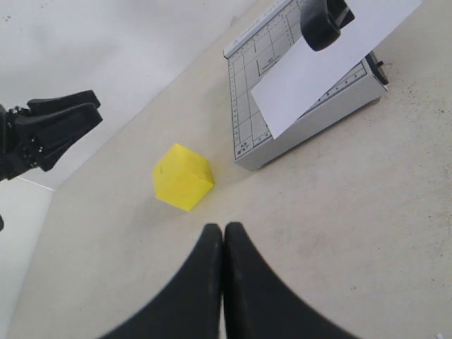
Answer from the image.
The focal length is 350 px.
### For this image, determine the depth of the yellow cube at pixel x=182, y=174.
~46.6 cm

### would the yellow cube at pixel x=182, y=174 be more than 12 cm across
no

